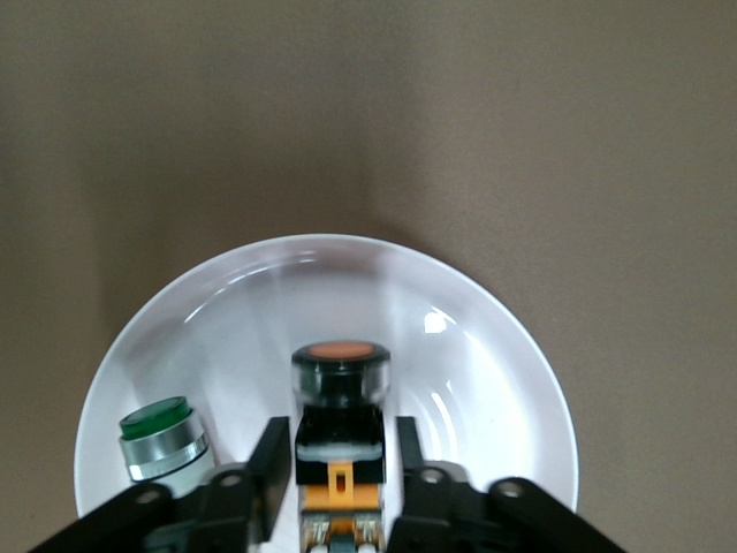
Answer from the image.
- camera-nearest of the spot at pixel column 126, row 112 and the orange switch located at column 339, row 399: The orange switch located at column 339, row 399
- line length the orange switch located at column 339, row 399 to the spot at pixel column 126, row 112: 13.4 centimetres
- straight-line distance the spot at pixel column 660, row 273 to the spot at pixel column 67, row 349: 23.8 centimetres
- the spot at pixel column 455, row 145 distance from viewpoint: 17.0 centimetres
